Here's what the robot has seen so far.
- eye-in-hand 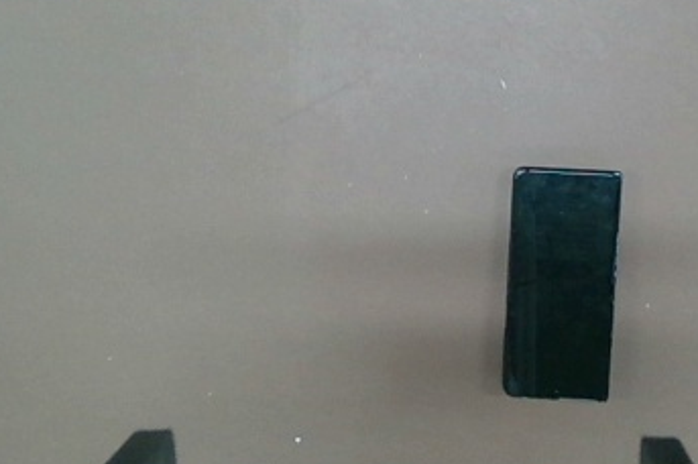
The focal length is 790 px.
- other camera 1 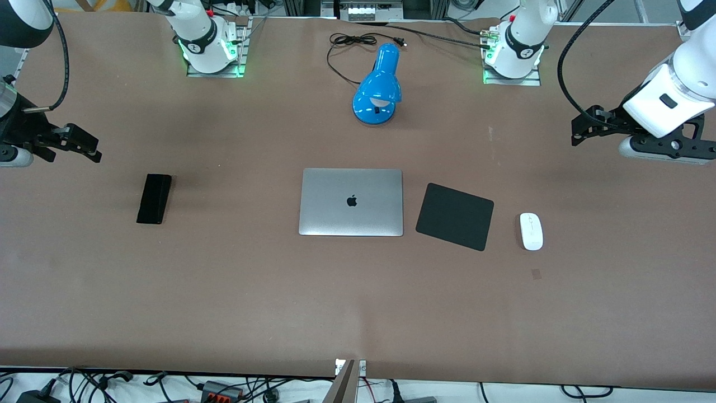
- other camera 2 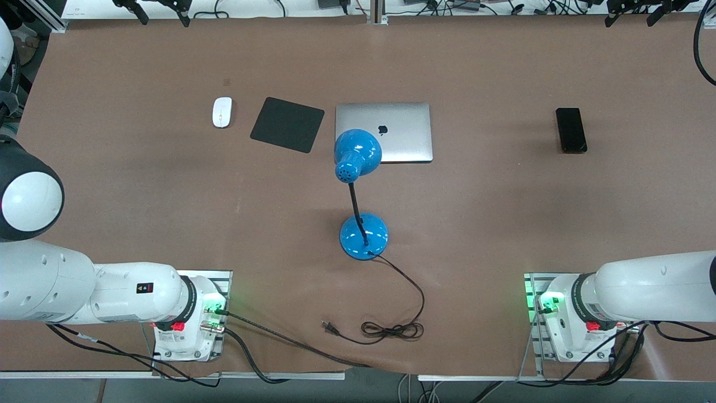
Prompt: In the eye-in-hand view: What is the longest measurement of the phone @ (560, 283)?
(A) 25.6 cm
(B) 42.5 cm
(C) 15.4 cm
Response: C

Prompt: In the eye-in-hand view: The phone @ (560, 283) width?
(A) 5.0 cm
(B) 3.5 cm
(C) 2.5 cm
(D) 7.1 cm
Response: D

